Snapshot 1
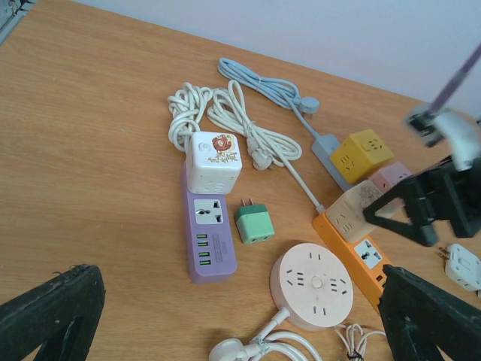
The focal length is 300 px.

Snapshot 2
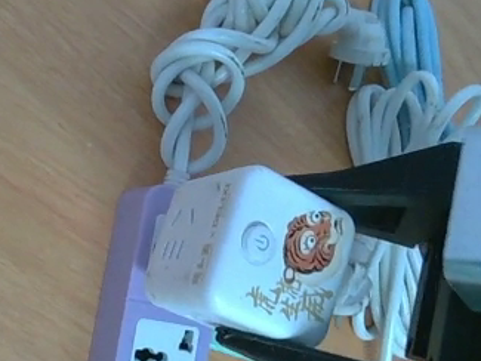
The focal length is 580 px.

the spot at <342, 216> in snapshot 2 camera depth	0.229 m.
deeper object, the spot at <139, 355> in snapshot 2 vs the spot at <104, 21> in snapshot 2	The spot at <104, 21> in snapshot 2.
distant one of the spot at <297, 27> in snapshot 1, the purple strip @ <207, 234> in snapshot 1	The spot at <297, 27> in snapshot 1.
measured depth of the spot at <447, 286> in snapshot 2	0.199 m.
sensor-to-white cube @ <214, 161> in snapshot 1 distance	0.332 m.
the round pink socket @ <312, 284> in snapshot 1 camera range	0.352 m.
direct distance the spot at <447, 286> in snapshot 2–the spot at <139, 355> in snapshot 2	0.134 m.
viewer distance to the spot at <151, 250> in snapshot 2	0.263 m.
